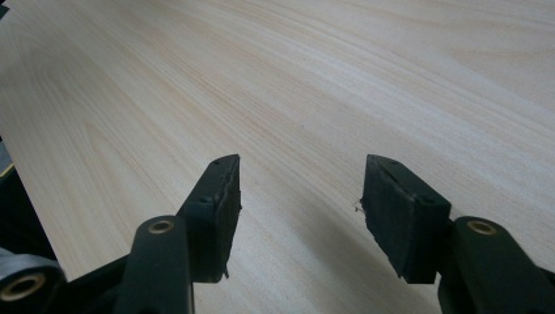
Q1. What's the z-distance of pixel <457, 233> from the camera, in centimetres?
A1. Estimated at 6.4 cm.

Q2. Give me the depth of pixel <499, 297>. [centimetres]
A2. It's roughly 4.7 cm from the lens.

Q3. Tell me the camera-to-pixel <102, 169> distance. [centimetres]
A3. The depth is 20.0 cm.

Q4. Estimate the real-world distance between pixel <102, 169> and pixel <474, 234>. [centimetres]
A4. Around 21.6 cm, point to point.

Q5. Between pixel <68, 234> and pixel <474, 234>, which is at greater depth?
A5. Pixel <68, 234>, by depth.

